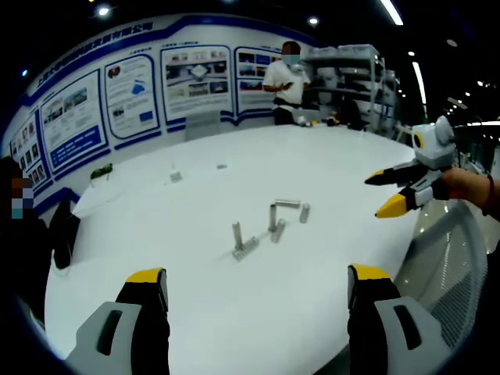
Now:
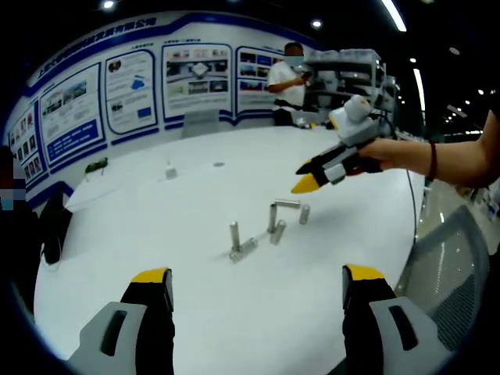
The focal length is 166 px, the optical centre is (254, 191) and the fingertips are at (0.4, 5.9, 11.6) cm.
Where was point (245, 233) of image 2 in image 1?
[247, 233]
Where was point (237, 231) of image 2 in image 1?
[239, 231]
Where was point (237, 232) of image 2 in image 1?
[239, 231]
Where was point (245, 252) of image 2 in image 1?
[247, 250]
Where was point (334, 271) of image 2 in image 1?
[334, 267]
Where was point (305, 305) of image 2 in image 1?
[306, 300]
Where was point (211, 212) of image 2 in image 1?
[214, 213]
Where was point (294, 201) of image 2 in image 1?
[294, 201]
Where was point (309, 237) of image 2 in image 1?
[310, 234]
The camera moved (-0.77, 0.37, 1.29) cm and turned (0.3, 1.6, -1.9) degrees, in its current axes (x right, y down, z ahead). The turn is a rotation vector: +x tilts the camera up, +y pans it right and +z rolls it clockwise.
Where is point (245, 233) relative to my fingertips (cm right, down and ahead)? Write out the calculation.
Match in image 1: (247, 233)
Lens distortion: small
Corrected for the turn = (247, 233) rotated by (-0.3, -1.6, 1.9) degrees = (241, 234)
Shift in x = 241 - 245 = -4 px, too small to triangulate
Depth by eye ≈ 29.5 cm
Right of the camera ≈ -1.6 cm
Down from the camera ≈ 7.7 cm
From the fingertips = (right, down, depth) - fingertips = (-1.6, 7.7, 29.5) - (0.4, 5.9, 11.6) = (-2.0, 1.8, 17.9) cm
Between the fingers? no
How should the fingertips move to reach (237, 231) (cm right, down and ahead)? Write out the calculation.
Match in image 1: (239, 231)
Lens distortion: small
Corrected for the turn = (239, 231) rotated by (-0.3, -1.6, 1.9) degrees = (233, 231)
Shift in x = 233 - 237 = -4 px, too small to triangulate
Depth by eye ≈ 23.8 cm
Right of the camera ≈ -2.5 cm
Down from the camera ≈ 5.9 cm
From the fingertips = (right, down, depth) - fingertips = (-2.5, 5.9, 23.8) - (0.4, 5.9, 11.6) = (-2.9, 0.0, 12.2) cm
Between the fingers? no
